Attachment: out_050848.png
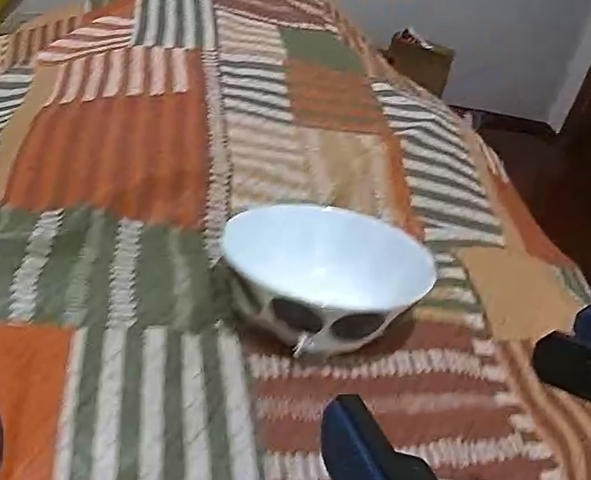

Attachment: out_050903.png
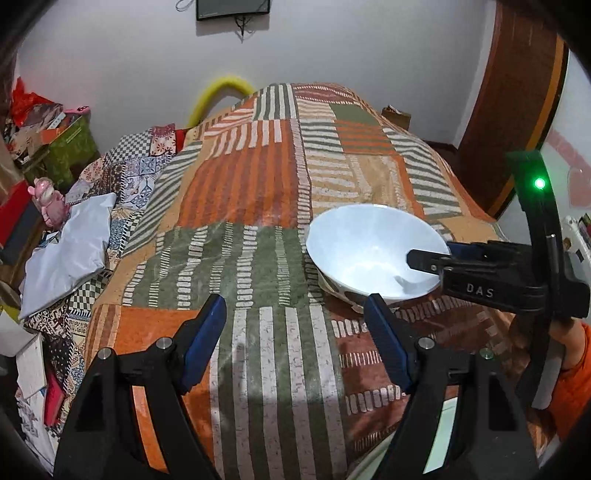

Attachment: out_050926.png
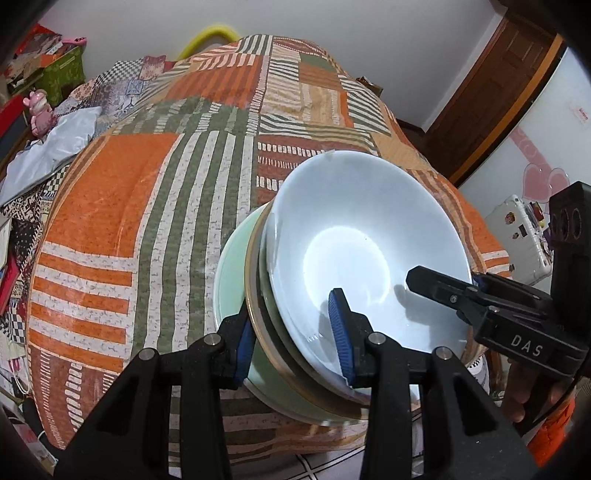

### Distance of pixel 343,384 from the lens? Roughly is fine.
approximately 0.07 metres

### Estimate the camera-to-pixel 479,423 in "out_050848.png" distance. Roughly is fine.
approximately 0.33 metres

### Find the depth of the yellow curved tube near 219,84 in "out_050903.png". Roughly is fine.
approximately 1.08 metres

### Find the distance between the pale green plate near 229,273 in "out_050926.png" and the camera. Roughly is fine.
approximately 0.14 metres

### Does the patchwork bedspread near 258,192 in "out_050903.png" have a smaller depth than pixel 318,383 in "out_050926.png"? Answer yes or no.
no

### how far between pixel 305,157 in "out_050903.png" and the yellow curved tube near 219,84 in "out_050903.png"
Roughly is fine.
approximately 1.15 metres

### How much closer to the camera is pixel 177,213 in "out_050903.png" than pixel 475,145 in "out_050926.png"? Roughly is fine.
1.13 metres

